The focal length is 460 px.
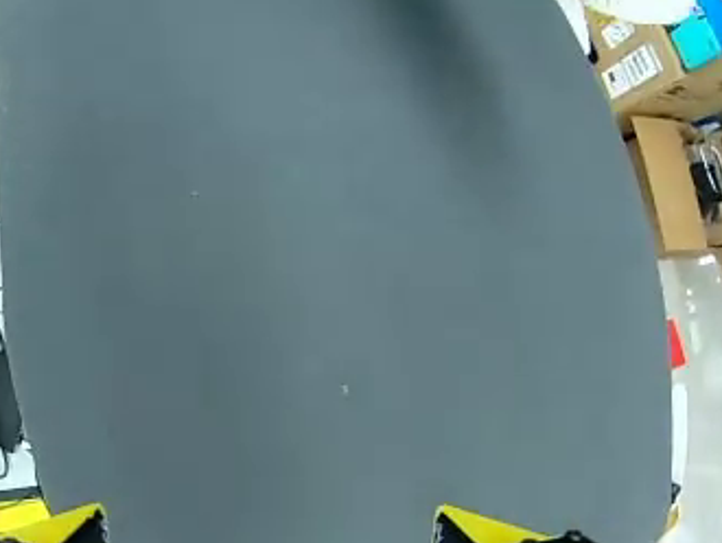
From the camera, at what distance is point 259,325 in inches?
13.35

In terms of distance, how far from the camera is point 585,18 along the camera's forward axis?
1.325m

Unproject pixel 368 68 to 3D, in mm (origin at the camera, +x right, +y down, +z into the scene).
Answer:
(15, -193, 411)

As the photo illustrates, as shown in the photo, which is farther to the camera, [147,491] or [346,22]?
[346,22]

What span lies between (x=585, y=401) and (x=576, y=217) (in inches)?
7.58

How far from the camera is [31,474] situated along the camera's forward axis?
0.760 metres

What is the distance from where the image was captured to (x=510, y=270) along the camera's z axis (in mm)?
422

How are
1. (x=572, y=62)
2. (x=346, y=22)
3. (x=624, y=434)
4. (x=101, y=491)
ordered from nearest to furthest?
1. (x=101, y=491)
2. (x=346, y=22)
3. (x=624, y=434)
4. (x=572, y=62)

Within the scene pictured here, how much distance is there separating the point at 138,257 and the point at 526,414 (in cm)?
36.9

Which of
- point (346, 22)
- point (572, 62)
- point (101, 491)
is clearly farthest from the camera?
point (572, 62)

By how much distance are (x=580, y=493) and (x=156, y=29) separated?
63.0cm

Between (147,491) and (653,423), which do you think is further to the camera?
(653,423)

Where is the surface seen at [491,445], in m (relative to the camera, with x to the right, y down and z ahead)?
(0.125, 0.152, 0.389)

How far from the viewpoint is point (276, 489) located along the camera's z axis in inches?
12.69

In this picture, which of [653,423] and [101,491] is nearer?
[101,491]

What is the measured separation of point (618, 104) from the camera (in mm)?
1329

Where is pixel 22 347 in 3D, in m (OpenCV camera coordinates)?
(-0.255, 0.051, 0.278)

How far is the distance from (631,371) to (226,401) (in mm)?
449

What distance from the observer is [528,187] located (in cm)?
44.8

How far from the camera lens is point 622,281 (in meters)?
0.480

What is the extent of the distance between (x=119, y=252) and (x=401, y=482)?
0.295m

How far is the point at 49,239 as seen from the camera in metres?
0.298

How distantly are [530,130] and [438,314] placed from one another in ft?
0.786
